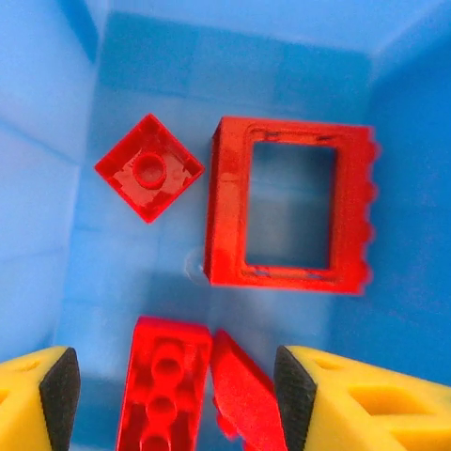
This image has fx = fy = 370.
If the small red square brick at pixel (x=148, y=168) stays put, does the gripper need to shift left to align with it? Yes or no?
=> yes
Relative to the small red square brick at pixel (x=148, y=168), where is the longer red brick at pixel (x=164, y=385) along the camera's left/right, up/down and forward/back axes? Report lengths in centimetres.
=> right 1 / down 9 / back 1
